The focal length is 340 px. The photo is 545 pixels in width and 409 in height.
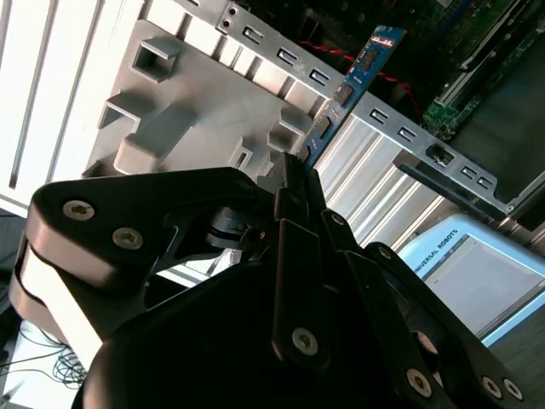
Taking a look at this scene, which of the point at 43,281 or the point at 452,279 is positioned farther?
the point at 452,279

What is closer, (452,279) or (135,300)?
(135,300)

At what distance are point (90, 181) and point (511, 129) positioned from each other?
35.0cm

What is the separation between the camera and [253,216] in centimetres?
11.5

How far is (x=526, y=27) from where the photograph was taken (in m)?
0.317

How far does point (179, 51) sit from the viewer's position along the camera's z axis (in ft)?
1.112

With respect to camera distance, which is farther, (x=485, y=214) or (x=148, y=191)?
(x=485, y=214)

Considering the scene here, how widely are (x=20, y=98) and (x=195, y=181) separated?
1.251 ft

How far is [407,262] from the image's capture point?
430mm

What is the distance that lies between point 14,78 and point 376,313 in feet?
1.441

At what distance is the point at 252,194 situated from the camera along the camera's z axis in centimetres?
11.5

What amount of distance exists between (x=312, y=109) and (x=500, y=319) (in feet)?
1.416

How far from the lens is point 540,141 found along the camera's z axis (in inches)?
10.72

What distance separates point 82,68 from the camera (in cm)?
35.2

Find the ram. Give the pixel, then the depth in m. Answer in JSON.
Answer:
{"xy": [358, 72], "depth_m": 0.152}

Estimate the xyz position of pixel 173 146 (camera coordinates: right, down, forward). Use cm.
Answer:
(-8.8, -5.0, 30.2)

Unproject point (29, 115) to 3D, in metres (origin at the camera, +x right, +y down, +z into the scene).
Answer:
(-0.274, -0.098, 0.378)

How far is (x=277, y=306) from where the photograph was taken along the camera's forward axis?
72 mm
